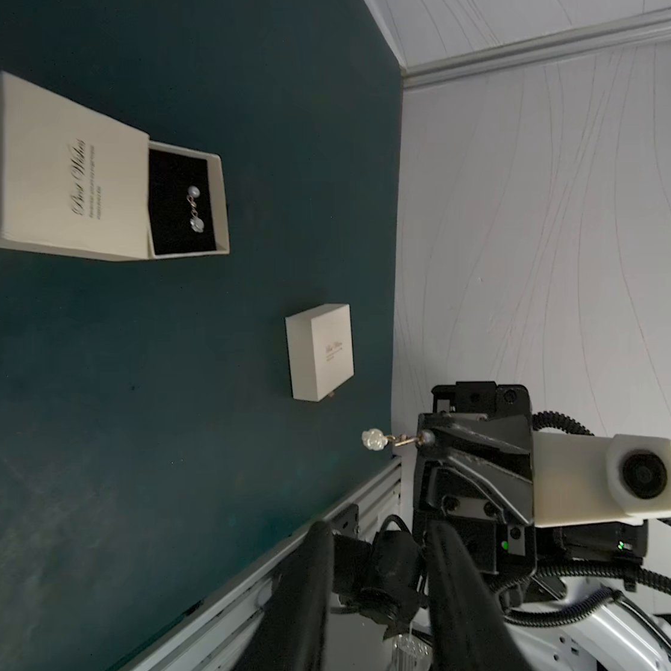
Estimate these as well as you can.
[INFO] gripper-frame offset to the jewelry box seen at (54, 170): Left 18 cm, up 6 cm and forward 16 cm
